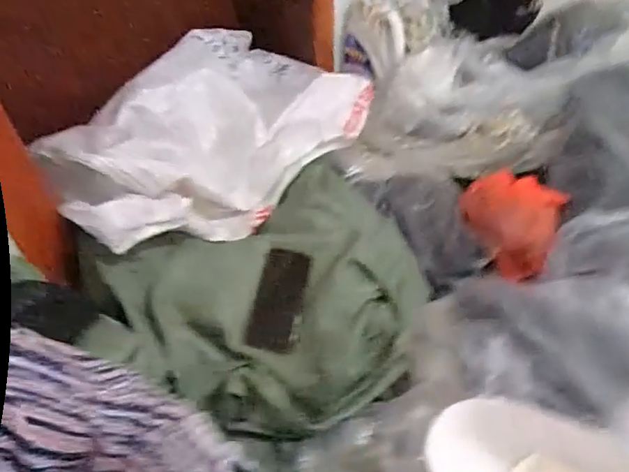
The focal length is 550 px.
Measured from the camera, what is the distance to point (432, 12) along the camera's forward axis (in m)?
1.652

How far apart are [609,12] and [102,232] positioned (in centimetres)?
132.5

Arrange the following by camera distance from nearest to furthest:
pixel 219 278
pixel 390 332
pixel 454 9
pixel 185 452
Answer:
pixel 185 452, pixel 390 332, pixel 219 278, pixel 454 9

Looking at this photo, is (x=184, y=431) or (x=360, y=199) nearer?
(x=184, y=431)

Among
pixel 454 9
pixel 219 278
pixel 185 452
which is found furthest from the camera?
pixel 454 9

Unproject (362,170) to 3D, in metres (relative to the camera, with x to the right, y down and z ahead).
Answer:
(0.102, -0.139, 1.170)

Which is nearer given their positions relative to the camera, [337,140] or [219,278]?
[219,278]

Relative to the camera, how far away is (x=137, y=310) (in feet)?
2.774

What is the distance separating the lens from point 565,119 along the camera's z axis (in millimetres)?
1224

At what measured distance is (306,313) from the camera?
0.843m

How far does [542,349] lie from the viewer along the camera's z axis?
0.756 metres

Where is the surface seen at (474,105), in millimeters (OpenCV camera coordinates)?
(374, -304, 1295)

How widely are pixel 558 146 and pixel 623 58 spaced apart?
0.278 m

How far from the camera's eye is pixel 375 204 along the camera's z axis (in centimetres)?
107.2

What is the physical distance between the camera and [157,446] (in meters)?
0.365

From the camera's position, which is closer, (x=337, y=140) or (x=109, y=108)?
(x=109, y=108)

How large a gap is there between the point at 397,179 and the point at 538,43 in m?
0.764

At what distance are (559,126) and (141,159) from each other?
2.970ft

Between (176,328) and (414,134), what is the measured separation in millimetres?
777

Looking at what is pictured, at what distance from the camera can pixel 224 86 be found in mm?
1037

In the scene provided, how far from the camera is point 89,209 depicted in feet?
2.671

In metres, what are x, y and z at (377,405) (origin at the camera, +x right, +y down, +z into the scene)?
(0.092, 0.245, 0.805)

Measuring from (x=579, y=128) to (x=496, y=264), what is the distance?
43.7 cm
